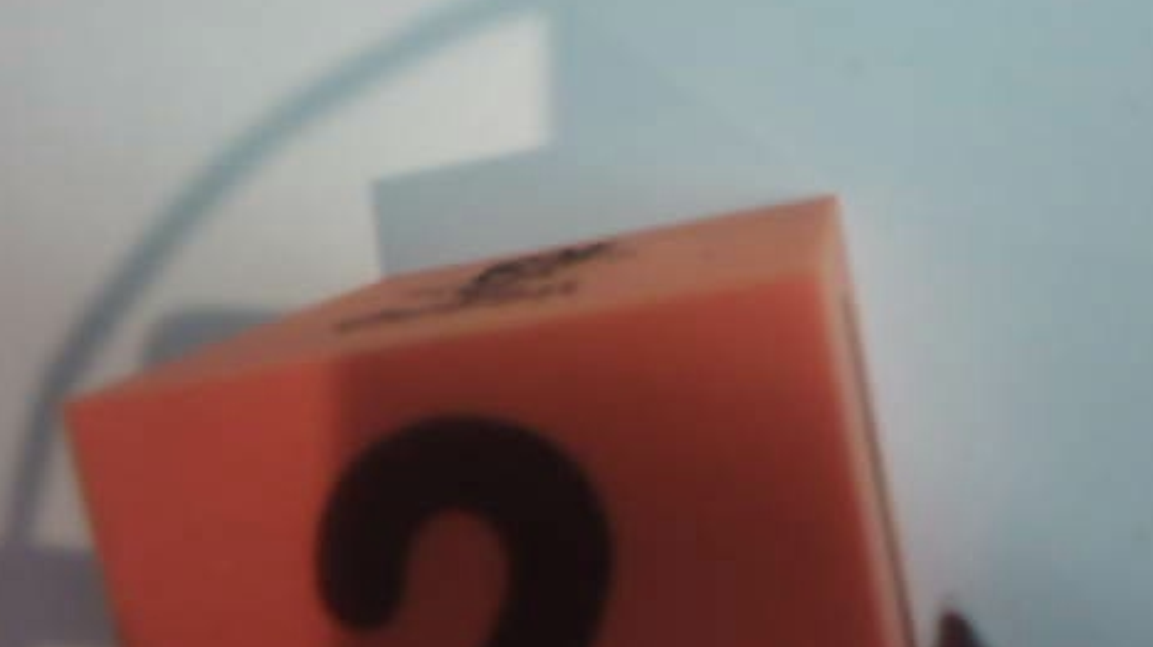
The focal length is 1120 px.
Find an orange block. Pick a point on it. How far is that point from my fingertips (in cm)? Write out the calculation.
Where the fingertips would meet: pixel (605, 638), depth: about 9.6 cm
Orange block: pixel (529, 524), depth: about 7.1 cm
Forward = object depth - fingertip depth = 7.1 - 9.6 = -2.5 cm
Right of the fingertips: about -0.2 cm
Down from the fingertips: about -1.7 cm
Total distance = sqrt(forward^2 + right^2 + down^2) = sqrt((-2.5)^2 + (-0.2)^2 + (-1.7)^2) = 3.0 cm
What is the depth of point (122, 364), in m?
0.13
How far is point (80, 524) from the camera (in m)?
0.13
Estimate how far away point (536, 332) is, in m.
0.07
